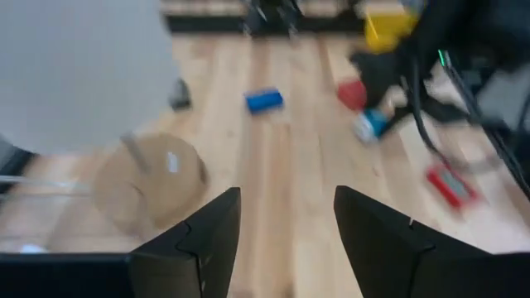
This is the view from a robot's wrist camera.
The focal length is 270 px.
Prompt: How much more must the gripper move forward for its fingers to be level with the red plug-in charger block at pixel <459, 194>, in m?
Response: 0.219m ahead.

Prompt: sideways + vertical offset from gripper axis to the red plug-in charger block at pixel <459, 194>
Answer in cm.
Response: Shift 24.6cm to the right and 11.9cm down.

